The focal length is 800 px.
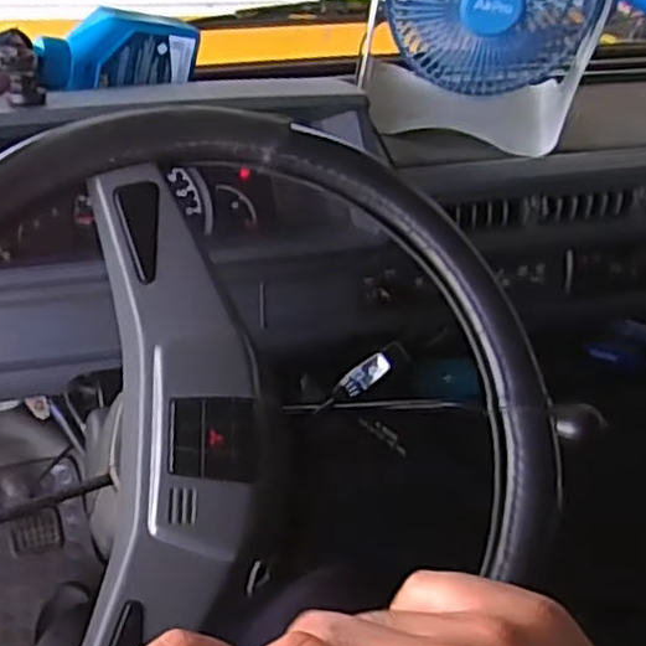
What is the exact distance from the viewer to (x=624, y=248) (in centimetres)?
81.6

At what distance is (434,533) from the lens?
31.60 inches

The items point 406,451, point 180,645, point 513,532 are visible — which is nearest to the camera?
point 180,645

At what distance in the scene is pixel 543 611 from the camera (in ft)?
0.770

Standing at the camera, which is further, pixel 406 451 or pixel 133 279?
pixel 406 451

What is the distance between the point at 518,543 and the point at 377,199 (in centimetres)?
22.0

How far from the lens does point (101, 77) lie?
2.280ft

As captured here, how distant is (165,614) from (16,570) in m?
0.777

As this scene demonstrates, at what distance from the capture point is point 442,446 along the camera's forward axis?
81.5 centimetres

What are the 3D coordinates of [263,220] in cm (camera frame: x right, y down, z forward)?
(-5.4, -9.1, 71.0)

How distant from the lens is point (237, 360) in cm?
47.2

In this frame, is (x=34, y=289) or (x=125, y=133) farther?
(x=34, y=289)

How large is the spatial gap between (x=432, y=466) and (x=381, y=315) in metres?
0.171

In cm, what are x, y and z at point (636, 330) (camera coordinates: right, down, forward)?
(42.8, 1.2, 115.0)

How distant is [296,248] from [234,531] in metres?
0.277

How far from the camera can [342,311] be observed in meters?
0.760

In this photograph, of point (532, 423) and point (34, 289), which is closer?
point (532, 423)

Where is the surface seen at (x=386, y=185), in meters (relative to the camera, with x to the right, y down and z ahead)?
(0.038, -0.085, 0.505)

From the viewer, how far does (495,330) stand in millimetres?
491

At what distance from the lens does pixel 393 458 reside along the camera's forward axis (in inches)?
32.16

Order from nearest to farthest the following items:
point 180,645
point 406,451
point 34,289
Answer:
1. point 180,645
2. point 34,289
3. point 406,451

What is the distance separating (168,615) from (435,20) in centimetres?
58.0

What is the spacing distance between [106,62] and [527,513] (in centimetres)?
50.9
